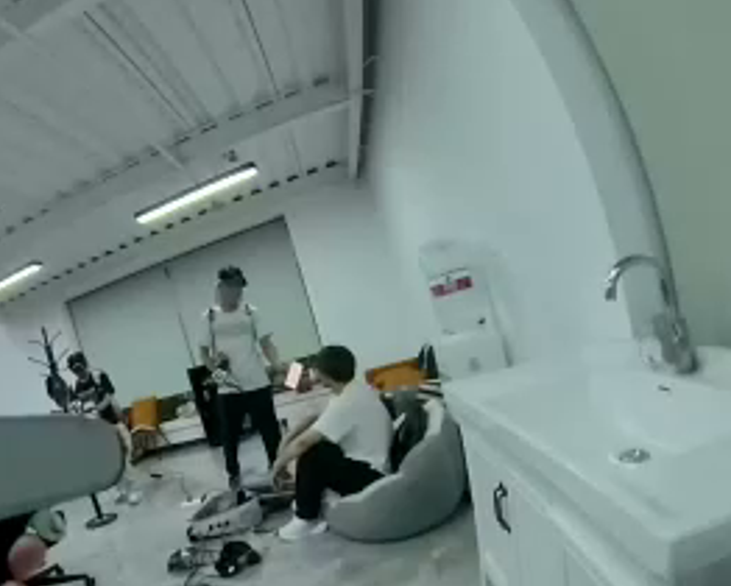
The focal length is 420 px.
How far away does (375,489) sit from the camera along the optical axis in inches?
71.23

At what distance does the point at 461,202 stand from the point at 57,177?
9.636 ft

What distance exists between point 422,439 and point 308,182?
326.9cm

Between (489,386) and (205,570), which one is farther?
(205,570)

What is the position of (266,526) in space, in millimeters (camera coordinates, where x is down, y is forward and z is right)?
(1332, 2134, -511)

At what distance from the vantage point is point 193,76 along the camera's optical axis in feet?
8.385

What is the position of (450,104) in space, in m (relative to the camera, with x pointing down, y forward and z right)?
(-0.830, 1.943, 0.398)

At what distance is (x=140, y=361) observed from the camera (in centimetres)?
400.9

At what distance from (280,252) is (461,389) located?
347.5 centimetres

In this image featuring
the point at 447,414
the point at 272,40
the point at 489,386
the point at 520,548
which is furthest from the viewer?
the point at 272,40

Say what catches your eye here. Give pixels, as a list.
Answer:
- vanity cabinet (620,542)

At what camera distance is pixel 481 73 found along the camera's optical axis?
1565 millimetres

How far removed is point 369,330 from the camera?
4.488 metres

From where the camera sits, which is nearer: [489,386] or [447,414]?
[489,386]

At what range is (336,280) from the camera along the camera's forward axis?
14.719ft

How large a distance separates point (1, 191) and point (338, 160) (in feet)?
10.777

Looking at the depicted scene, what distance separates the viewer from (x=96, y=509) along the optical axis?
2664mm

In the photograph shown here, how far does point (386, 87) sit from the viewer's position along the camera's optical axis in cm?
283.6
